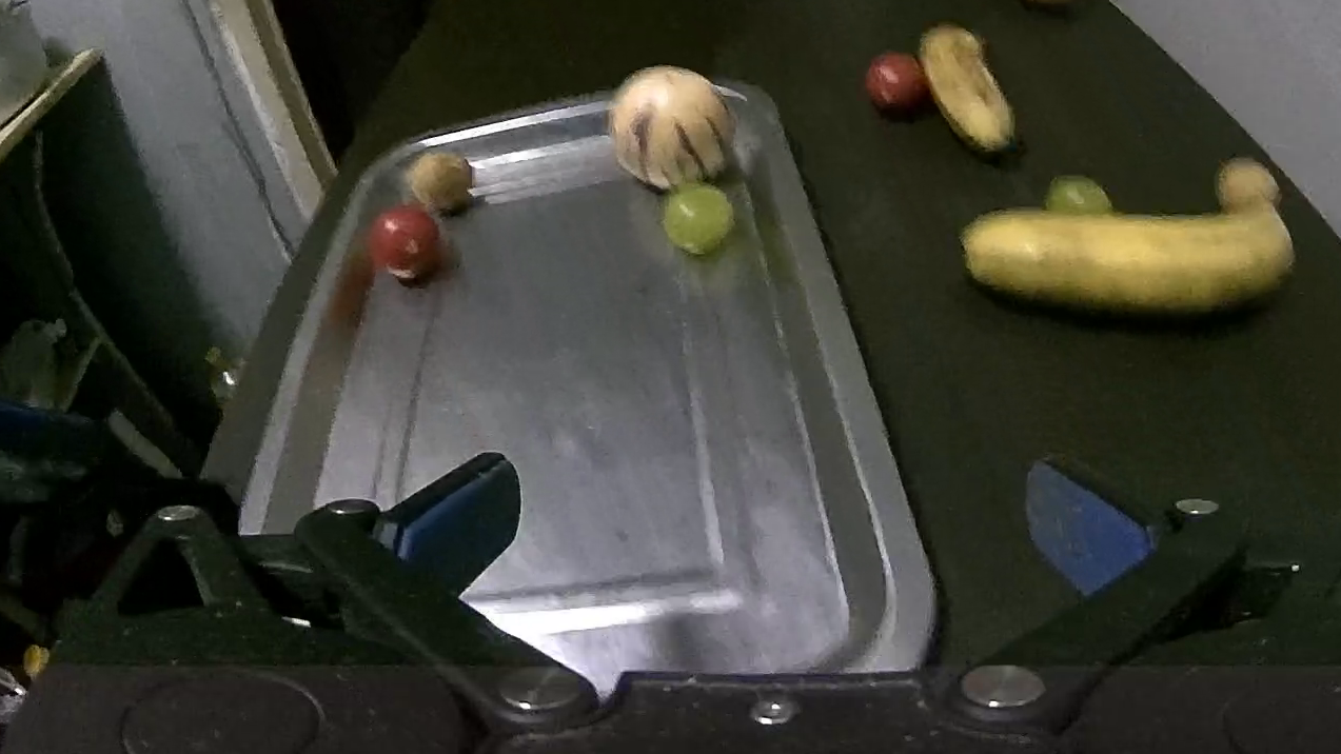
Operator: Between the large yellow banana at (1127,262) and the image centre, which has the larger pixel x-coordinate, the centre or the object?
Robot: the object
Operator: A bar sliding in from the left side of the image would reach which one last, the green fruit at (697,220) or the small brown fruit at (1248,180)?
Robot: the small brown fruit
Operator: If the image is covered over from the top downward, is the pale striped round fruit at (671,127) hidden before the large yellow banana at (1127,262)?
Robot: yes
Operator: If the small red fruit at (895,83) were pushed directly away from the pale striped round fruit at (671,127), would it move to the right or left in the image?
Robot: right
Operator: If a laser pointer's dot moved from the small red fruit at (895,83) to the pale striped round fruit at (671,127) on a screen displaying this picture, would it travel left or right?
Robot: left
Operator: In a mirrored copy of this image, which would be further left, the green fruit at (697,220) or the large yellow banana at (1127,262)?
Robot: the large yellow banana
